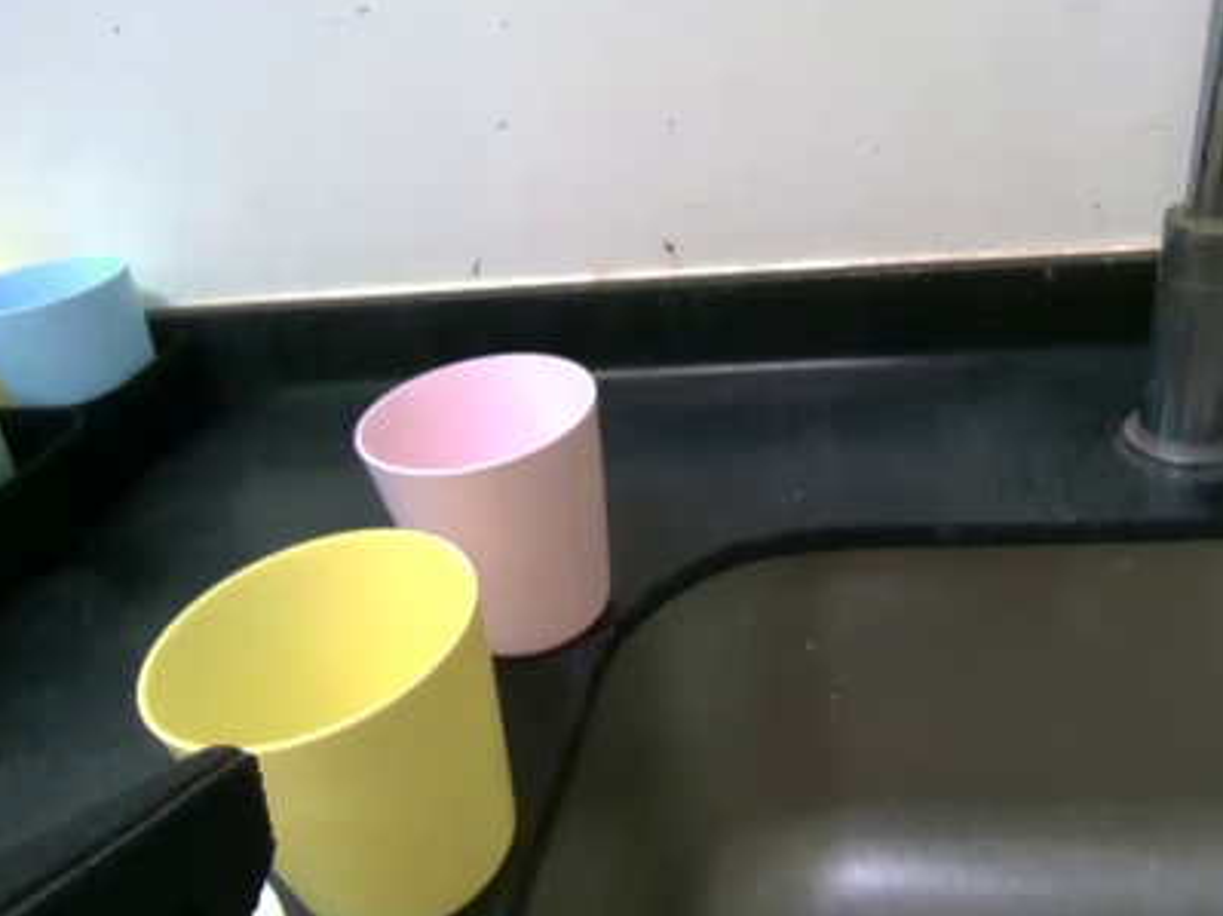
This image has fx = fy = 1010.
Query: Need the farther of the pink cup located at (x=482, y=433) and the yellow cup located at (x=317, y=666) from the camera.
Result: The farther one is the pink cup.
Query: Is the pink cup located at (x=482, y=433) small enough across to fit a 14 cm opening? Answer yes or no.
Result: yes
Query: Looking at this picture, how long is the pink cup located at (x=482, y=433)?
Result: It measures roughly 9.8 cm.
Query: Measure the pink cup located at (x=482, y=433) to the yellow cup located at (x=317, y=666), straight line.
Result: That's roughly 10.3 cm.
